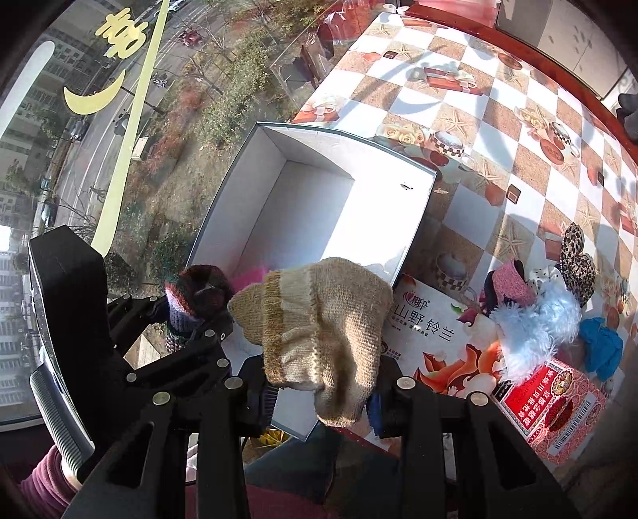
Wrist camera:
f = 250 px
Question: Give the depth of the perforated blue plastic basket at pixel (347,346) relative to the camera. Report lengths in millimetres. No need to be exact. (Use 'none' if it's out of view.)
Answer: none

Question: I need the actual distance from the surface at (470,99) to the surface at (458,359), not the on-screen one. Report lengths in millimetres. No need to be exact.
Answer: 366 mm

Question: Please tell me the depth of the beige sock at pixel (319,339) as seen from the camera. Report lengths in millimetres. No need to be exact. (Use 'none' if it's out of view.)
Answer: 84 mm

